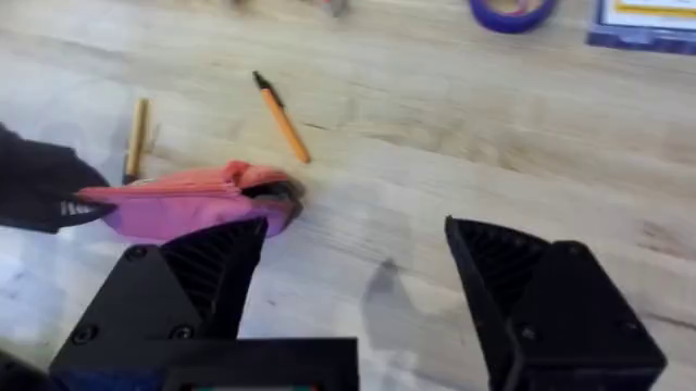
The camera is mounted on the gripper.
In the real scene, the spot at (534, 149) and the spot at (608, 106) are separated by 9 centimeters, point to point.
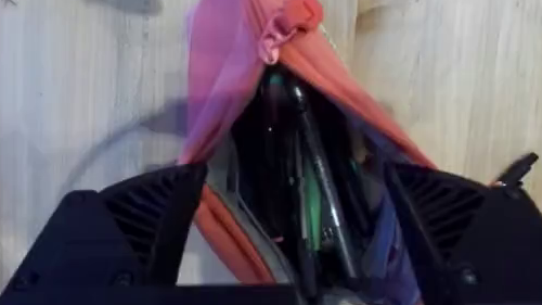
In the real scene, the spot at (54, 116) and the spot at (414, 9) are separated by 25 centimeters, point to point.
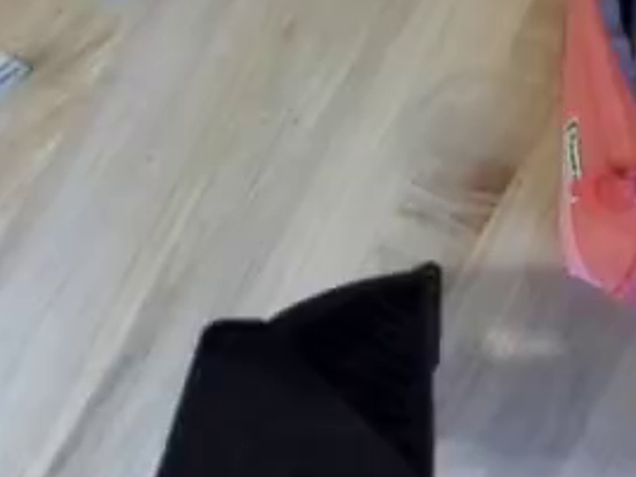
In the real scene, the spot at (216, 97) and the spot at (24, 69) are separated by 11 centimeters, point to point.
